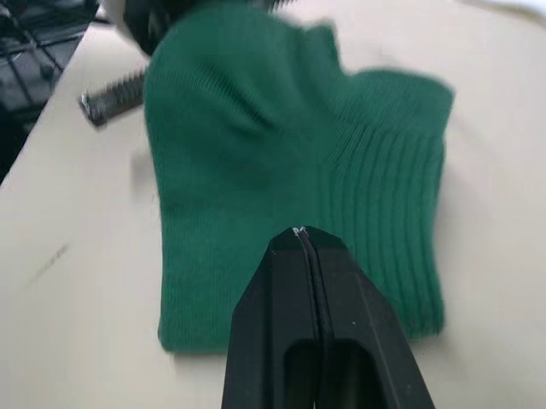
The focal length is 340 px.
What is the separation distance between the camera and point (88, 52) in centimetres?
26.3

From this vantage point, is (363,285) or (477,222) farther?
(477,222)

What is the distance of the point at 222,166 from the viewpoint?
12.4 centimetres

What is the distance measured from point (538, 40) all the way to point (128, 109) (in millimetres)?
239

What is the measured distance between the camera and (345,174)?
0.121 metres

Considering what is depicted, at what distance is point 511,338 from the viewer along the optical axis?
0.094 metres

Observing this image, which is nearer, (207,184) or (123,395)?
(123,395)

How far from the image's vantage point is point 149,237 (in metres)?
0.127

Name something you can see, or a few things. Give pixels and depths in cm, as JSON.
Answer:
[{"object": "green socks", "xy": [257, 153], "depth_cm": 12.6}]

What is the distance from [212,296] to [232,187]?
41 millimetres

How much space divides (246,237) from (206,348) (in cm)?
3.6

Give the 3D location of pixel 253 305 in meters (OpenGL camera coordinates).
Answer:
(-0.004, -0.019, -0.065)

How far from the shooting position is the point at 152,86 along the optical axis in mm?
113

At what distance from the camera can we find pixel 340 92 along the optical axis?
14.2cm

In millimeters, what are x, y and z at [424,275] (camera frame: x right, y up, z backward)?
(43, -20, -94)

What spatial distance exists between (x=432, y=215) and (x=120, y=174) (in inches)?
5.32

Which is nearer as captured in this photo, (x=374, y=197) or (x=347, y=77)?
(x=374, y=197)

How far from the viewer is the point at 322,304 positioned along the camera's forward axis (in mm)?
61
